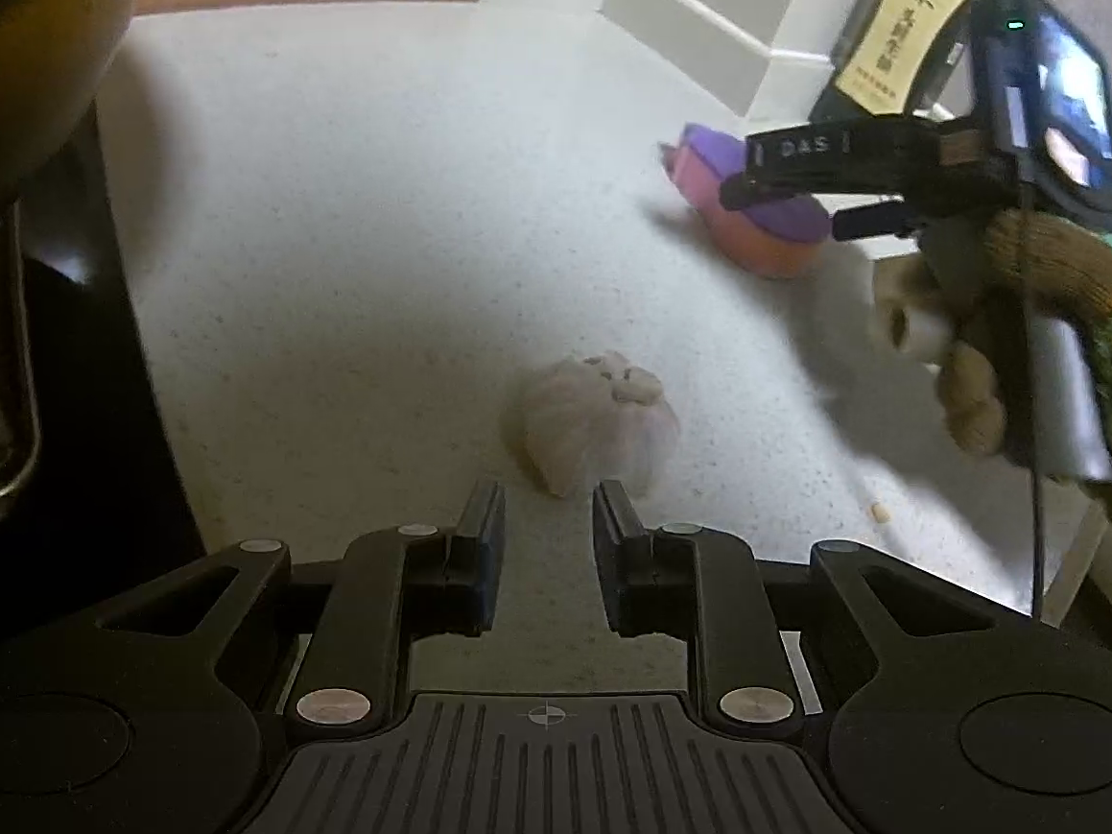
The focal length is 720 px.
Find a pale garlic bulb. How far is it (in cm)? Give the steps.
Location: (599, 426)
Opposite edges: (519, 428), (677, 424)
Size in the image = sqrt((677 - 519)^2 + (428 - 424)^2) = 158 px
True size: about 5.3 cm
Distance from the camera = focal length * true size / size in the image = 720 * 5.3 / 158 = 24.2 cm
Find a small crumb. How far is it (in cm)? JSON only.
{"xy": [881, 510], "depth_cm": 27.6}
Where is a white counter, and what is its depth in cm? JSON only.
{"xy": [367, 227], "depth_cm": 31.0}
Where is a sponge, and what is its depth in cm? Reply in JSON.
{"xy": [782, 257], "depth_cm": 36.4}
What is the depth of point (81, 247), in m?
0.245
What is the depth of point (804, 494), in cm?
27.1
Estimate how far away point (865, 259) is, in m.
0.432
